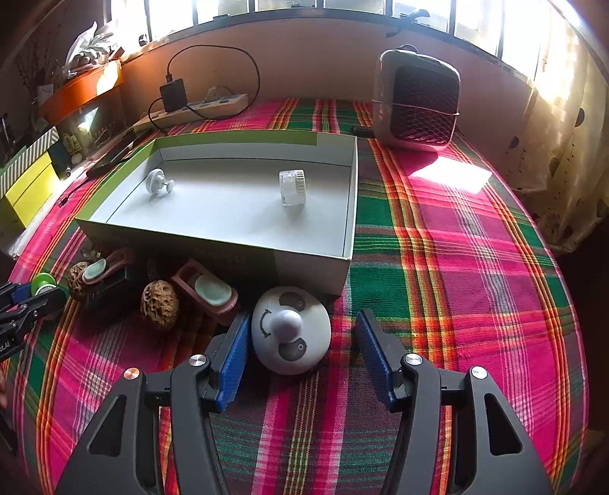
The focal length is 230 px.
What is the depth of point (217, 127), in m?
0.31
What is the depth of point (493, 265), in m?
0.15
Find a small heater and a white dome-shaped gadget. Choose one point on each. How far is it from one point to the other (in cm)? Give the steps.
Small heater: at (417, 88), depth ≈ 19.1 cm
White dome-shaped gadget: at (290, 323), depth ≈ 9.9 cm
Gap across the image ≈ 25.6 cm
Depth gap = 19.1 - 9.9 = 9.2 cm
Total distance = √(gap across the image² + depth gap²) = √(25.6² + 9.2²) = 27.2 cm
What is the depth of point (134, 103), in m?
0.41
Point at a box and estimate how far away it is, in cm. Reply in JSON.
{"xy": [223, 215], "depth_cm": 17.9}
